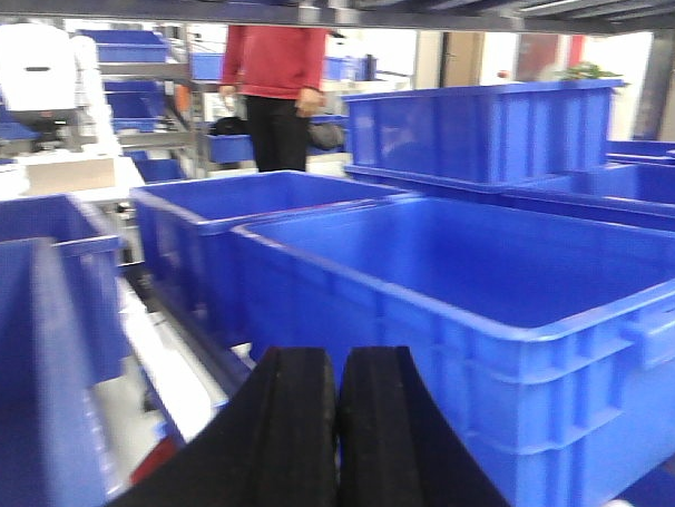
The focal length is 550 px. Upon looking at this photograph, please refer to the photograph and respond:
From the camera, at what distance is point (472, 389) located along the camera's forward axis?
13.94 inches

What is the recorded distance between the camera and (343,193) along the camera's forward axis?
95.8 cm

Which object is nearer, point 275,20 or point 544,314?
point 544,314

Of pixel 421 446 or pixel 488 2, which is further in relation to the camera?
pixel 488 2

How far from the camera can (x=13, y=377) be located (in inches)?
23.84

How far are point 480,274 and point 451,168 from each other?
10.16 inches

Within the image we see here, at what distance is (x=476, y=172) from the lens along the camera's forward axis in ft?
2.912

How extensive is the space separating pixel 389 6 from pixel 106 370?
0.872m

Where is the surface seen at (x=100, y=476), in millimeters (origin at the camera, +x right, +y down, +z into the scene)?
(-99, 93, 237)

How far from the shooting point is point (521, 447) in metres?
0.340

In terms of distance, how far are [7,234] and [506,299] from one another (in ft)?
2.426

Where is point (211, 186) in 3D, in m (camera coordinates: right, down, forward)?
(-0.236, -0.125, 1.023)

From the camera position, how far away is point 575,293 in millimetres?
613

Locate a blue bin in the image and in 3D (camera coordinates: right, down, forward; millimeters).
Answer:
(519,314), at (216, 72, 668)

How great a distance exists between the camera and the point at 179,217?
746 millimetres

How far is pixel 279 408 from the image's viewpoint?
9.5cm

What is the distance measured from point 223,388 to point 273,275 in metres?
0.168

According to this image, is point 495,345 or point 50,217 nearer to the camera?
point 495,345
